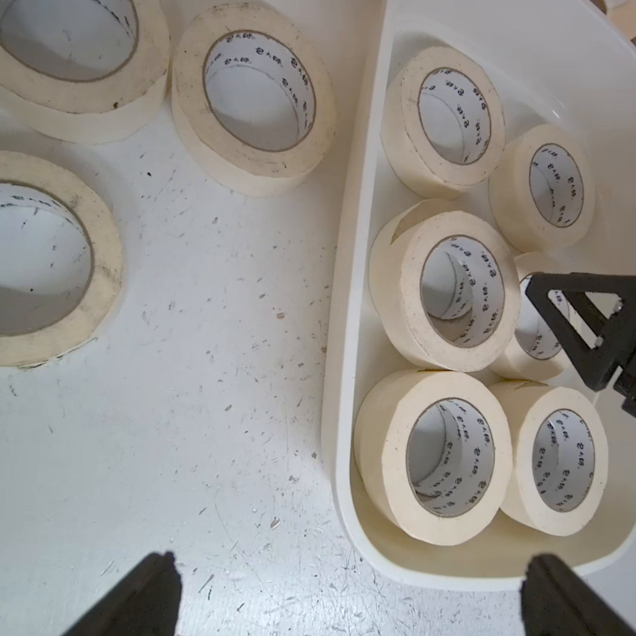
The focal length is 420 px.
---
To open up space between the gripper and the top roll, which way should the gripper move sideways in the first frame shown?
left

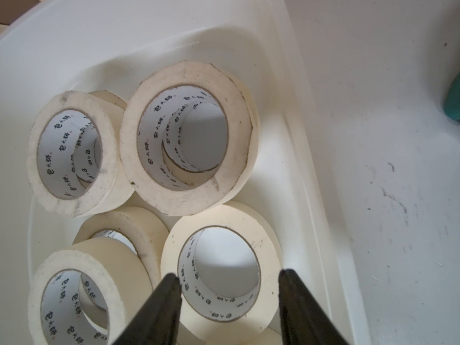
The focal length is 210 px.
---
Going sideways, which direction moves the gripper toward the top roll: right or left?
left

